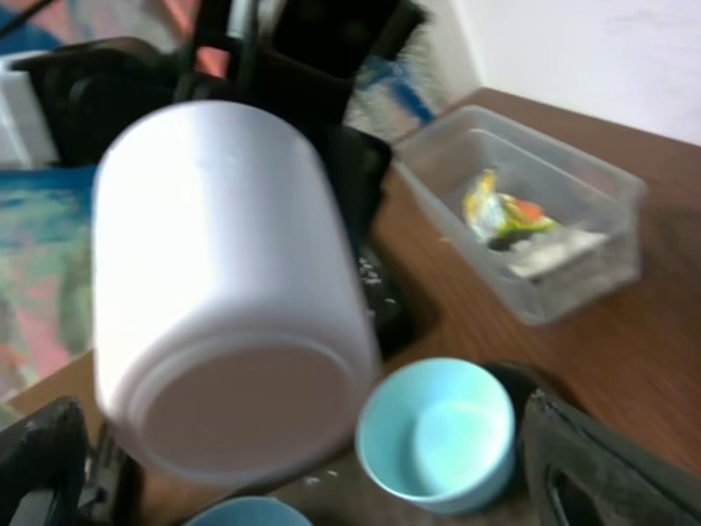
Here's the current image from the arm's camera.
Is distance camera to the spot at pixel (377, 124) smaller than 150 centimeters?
yes

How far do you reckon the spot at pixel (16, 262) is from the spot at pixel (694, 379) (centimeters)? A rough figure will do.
101 centimeters

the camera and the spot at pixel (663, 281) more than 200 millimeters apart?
yes

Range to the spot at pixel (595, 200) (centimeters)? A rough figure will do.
45 centimeters

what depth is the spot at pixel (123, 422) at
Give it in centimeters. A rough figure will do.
9 centimeters

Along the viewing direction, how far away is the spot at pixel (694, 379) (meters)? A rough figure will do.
0.36 meters

